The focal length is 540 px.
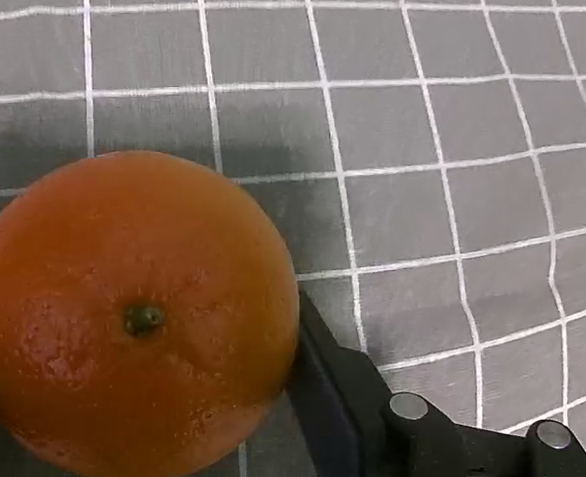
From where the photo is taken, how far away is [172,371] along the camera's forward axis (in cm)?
7.9

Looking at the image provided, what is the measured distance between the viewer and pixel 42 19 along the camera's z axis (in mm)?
158

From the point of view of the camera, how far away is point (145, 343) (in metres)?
0.08

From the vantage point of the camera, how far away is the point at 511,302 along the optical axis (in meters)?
0.18

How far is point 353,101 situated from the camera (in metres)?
0.19

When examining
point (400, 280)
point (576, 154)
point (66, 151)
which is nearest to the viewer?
point (66, 151)

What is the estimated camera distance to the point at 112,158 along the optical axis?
9.4cm

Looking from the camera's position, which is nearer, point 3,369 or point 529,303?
point 3,369

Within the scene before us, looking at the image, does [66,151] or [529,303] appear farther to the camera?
[529,303]

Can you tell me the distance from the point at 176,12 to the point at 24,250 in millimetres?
124

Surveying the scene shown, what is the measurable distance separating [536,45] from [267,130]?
130 millimetres

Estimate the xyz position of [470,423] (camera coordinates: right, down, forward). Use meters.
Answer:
(0.064, 0.063, 0.171)

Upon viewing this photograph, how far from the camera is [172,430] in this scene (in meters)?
0.08

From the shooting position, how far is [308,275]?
0.559 feet

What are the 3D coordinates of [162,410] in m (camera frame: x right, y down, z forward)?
(-0.019, 0.027, 0.079)

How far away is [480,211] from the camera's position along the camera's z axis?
188 millimetres

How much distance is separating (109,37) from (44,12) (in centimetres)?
2.6

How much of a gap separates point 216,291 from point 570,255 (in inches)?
6.32

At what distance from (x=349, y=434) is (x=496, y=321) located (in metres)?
0.12

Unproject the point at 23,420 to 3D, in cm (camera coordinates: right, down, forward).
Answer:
(-4.2, 3.2, 7.8)

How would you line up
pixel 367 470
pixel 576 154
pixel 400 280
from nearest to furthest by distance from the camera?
pixel 367 470 < pixel 400 280 < pixel 576 154

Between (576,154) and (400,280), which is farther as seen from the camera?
(576,154)

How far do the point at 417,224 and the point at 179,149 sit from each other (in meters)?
0.09
